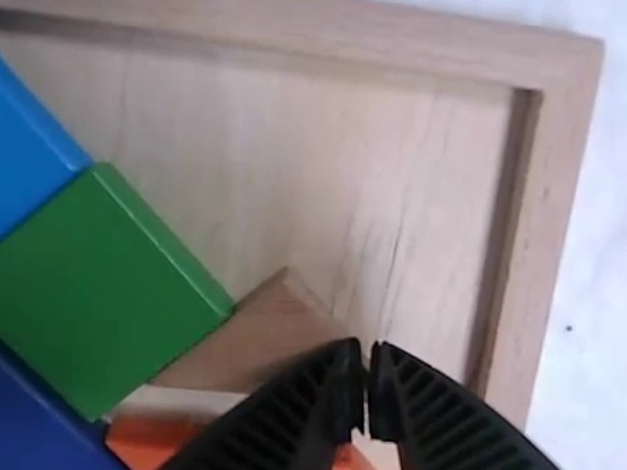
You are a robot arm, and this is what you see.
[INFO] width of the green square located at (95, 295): 3.5 centimeters
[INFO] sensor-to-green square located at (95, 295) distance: 11.3 centimeters
